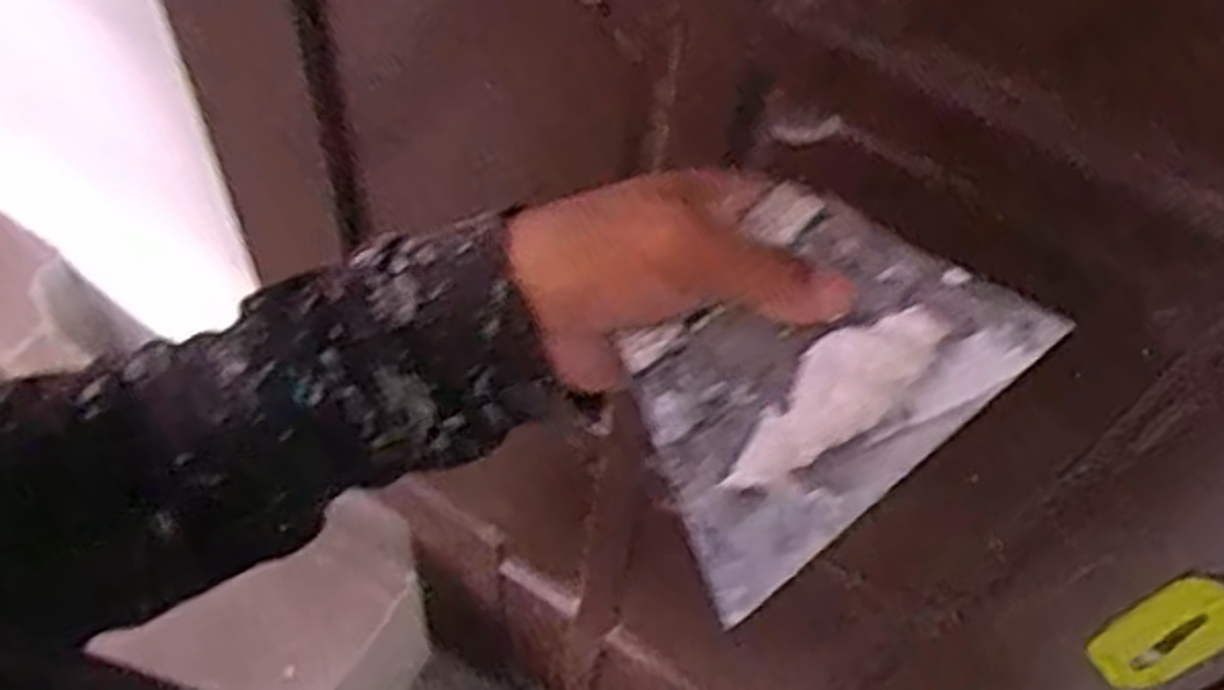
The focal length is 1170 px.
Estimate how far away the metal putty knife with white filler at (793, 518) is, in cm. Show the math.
Opposite edges: (722, 627), (1070, 321)
Physical size ≈ 15.5 cm
Size in the image = √((1070 - 722)² + (627 - 321)²) = 463 px
Distance = focal length × physical size / size in the image = 1170 × 15.5 / 463 = 39.2 cm
